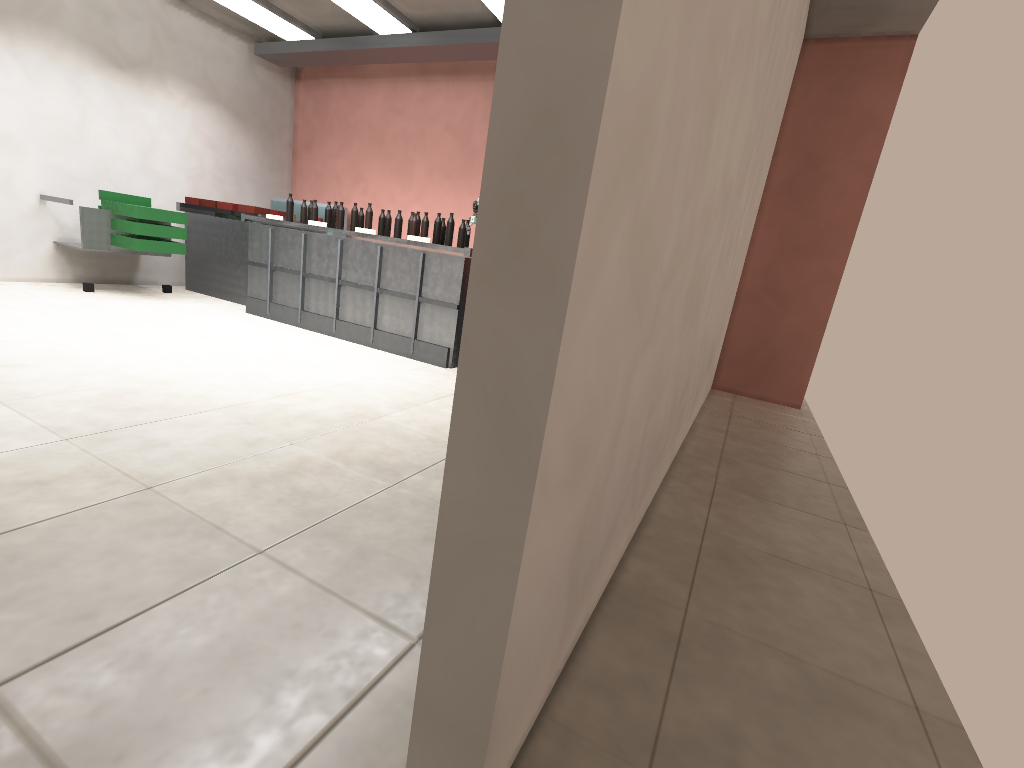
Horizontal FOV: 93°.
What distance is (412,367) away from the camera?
13.256 ft

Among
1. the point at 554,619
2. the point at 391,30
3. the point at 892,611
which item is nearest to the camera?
the point at 554,619

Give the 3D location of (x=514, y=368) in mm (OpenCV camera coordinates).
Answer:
(3, -21, 658)

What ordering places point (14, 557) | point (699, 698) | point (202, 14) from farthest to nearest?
point (202, 14) > point (14, 557) > point (699, 698)

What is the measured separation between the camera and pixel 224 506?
1.694m

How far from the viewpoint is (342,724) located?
1.005 metres

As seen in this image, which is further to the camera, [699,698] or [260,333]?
[260,333]

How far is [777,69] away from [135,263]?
6.832 metres

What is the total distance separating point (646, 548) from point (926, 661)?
86.8 centimetres

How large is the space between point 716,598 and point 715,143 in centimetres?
142.1

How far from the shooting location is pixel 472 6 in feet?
15.429

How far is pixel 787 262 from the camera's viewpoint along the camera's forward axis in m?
4.667

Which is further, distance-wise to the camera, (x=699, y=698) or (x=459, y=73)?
(x=459, y=73)

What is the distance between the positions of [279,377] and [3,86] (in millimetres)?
4469

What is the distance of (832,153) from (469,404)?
204.22 inches

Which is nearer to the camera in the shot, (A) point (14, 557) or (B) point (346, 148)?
(A) point (14, 557)

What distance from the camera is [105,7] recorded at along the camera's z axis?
5.051 m

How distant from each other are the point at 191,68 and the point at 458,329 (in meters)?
5.116

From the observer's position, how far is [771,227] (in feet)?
15.360

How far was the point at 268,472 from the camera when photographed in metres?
1.972

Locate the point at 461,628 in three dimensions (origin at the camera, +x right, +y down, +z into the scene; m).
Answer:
(-0.081, 0.392, 0.773)

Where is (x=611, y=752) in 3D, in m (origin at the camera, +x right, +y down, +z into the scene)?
(0.214, 0.792, 1.037)

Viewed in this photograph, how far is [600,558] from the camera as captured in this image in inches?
52.75
